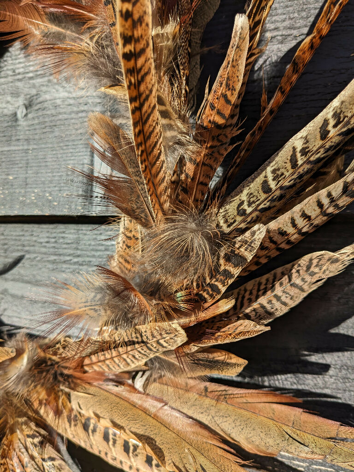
The width of the striped brown feather seen at (x=218, y=113) is 0.9 in.
